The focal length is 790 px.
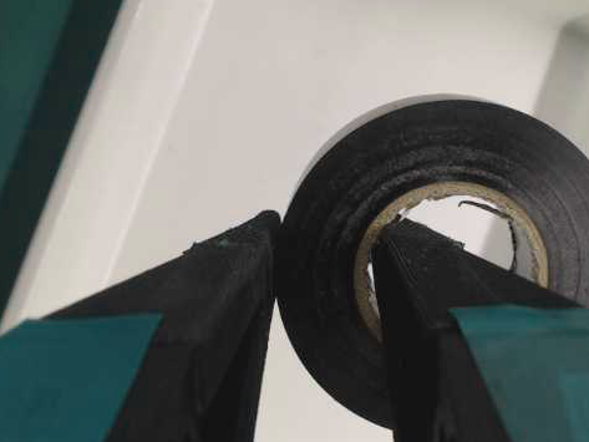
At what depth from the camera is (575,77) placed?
1.208 feet

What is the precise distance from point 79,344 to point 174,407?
0.065 ft

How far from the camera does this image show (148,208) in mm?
374

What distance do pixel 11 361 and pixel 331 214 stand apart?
0.069 meters

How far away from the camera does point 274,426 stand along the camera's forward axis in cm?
37.1

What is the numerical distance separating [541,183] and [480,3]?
25.0 cm

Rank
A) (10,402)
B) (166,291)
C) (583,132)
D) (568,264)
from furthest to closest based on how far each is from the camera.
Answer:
(583,132) > (568,264) > (166,291) > (10,402)

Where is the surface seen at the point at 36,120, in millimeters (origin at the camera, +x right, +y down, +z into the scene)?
(-122, -48, 376)

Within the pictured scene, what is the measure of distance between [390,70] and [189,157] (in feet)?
0.338

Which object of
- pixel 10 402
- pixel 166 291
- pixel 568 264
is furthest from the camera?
pixel 568 264

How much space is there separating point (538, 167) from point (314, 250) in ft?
0.144

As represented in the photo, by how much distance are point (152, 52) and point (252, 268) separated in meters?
0.247

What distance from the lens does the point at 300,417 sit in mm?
371

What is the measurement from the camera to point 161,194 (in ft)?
1.226

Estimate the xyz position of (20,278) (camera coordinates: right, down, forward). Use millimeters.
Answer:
(-114, 24, 334)

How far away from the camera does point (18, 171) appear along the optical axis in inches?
14.82

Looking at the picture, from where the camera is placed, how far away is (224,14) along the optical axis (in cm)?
37.4

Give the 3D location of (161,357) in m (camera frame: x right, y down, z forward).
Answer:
(-0.016, 0.016, 0.094)

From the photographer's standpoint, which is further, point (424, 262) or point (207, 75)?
point (207, 75)

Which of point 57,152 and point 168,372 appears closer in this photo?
point 168,372

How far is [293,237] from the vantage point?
0.148 metres

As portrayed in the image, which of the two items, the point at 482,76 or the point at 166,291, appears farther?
the point at 482,76

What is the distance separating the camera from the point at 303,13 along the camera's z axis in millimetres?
373
